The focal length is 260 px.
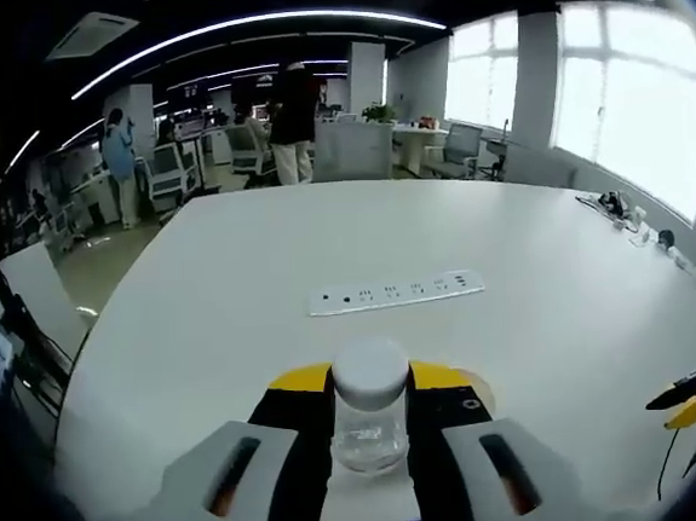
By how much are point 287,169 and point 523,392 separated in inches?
88.41

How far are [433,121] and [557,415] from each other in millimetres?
3675

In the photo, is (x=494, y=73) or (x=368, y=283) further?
(x=494, y=73)

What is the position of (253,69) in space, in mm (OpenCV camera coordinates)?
(-2197, -4142, 4175)

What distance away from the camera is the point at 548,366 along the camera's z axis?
0.241 m

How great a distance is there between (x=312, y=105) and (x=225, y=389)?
225.7 centimetres

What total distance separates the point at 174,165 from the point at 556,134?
12.813 ft

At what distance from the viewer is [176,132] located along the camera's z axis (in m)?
2.066

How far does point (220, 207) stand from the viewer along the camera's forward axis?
716 millimetres

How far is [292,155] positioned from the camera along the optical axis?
2.063 metres

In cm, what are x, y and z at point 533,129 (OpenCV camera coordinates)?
(196.4, -141.0, 194.1)

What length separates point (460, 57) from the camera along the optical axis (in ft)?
9.211

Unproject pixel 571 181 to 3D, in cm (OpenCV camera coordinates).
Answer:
(210.9, -74.1, 164.0)

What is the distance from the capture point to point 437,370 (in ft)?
0.307

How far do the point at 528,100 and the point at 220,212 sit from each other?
3.066m

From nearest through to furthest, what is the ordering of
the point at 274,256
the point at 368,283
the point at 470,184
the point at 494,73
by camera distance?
the point at 368,283, the point at 274,256, the point at 470,184, the point at 494,73

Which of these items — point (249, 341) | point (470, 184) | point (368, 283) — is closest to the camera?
point (249, 341)

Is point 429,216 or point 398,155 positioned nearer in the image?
point 429,216

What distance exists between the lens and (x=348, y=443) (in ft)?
0.349

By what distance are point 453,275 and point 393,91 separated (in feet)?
21.952

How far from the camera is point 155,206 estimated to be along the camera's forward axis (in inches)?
90.54

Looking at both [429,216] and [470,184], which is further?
[470,184]

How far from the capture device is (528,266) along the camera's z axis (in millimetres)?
432
